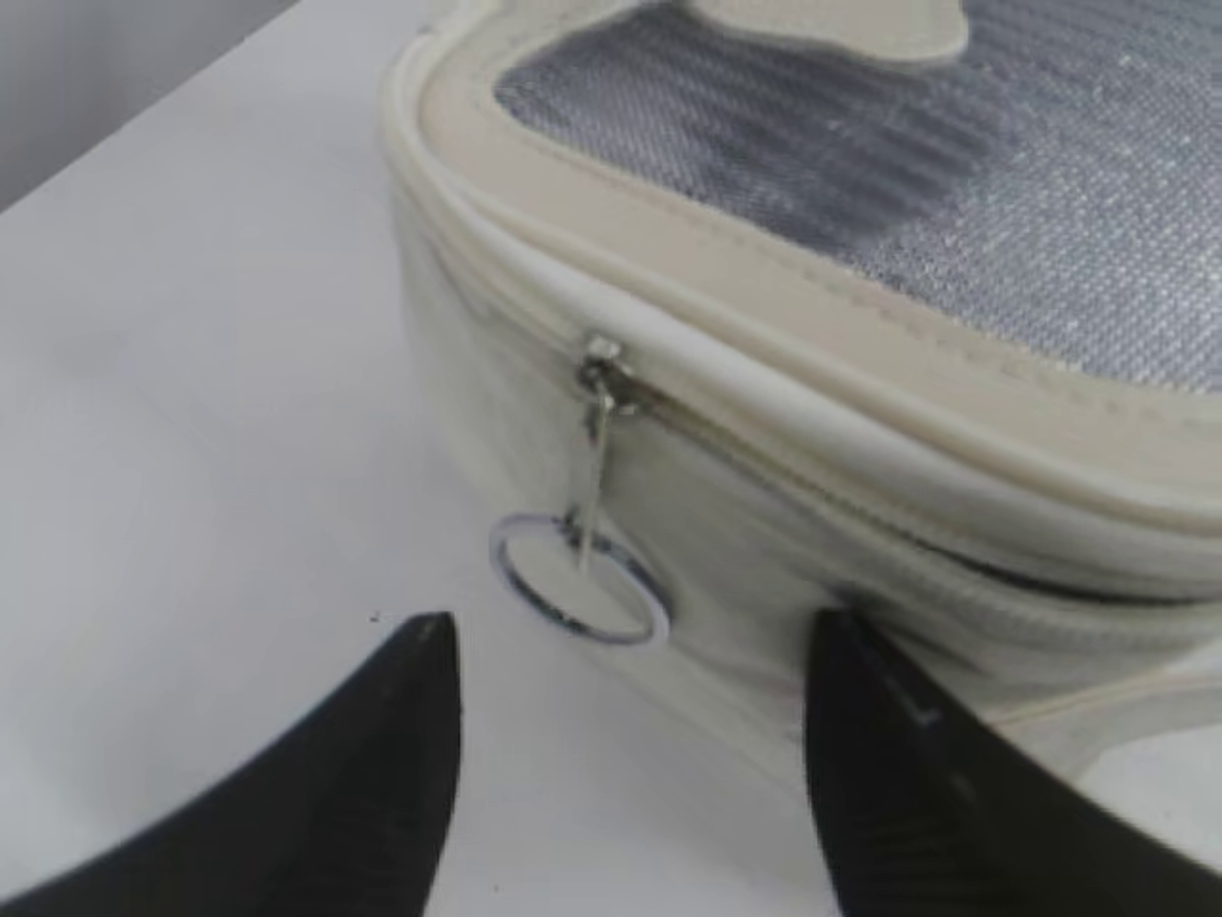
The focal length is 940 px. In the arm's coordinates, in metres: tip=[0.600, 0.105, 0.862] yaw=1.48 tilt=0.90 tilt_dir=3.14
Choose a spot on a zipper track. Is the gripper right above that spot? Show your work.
Zipper track: at (802, 449)
Where the gripper would land: (675, 831)
Error right in the image: about 0.021 m
Error up in the image: about 0.018 m
Image right, in the arm's axes = (cos(yaw), sin(yaw)) = (cos(1.48), sin(1.48)) = (0.091, 0.996)
Image up, in the arm's axes = (-sin(yaw), cos(yaw)) = (-0.996, 0.091)
Move = error right * image right + error up * image up = 0.021 * (0.091, 0.996) + 0.018 * (-0.996, 0.091) = (-0.016, 0.023) m
New position = tip + move = (0.600, 0.105) + (-0.016, 0.023) = (0.584, 0.128) m
Length of the move = sqrt((-0.016)^2 + 0.023^2) = 0.028 m
Lined up (within 0.02 m)? 0.028 >= 0.02, so no
